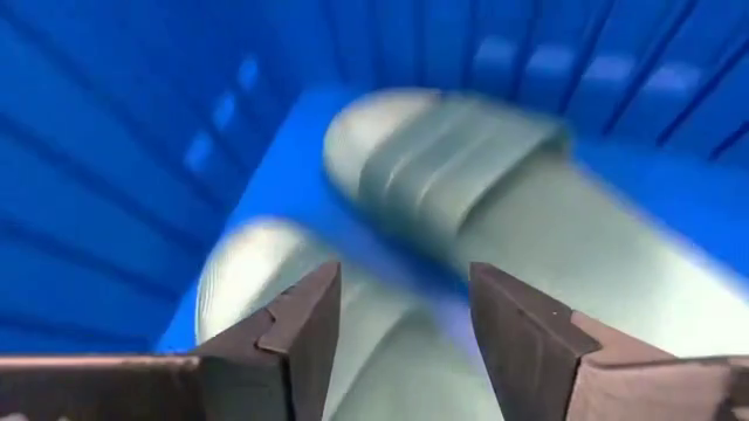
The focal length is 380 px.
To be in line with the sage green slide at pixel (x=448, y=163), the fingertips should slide 1.0 inches to the right.
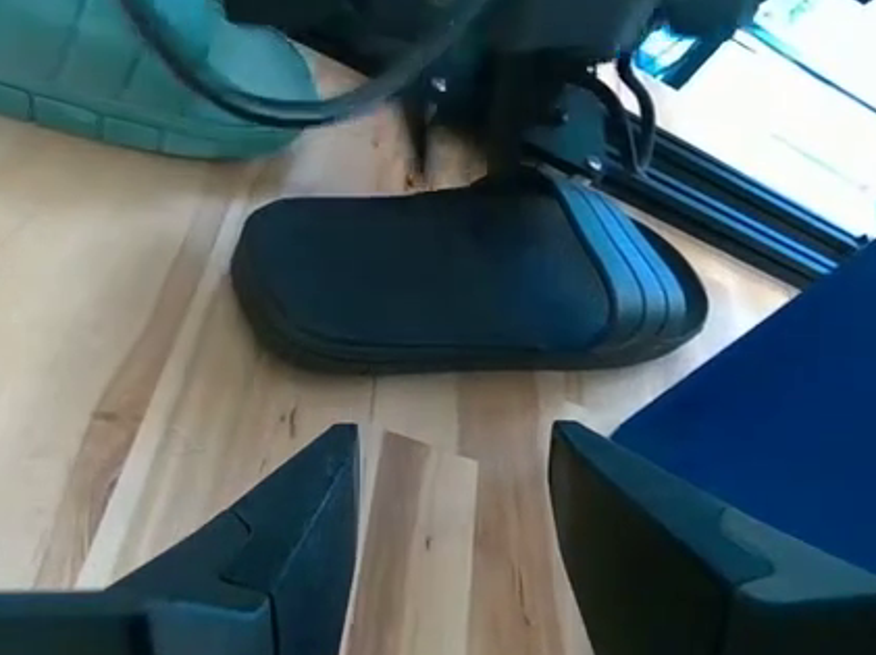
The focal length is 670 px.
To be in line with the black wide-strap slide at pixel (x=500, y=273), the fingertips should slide 1.7 inches to the right.
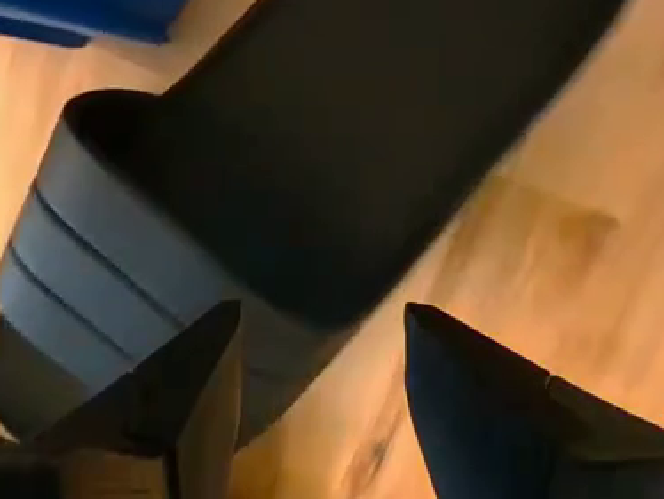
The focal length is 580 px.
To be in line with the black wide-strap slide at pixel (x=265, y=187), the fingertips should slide 0.6 inches to the left.
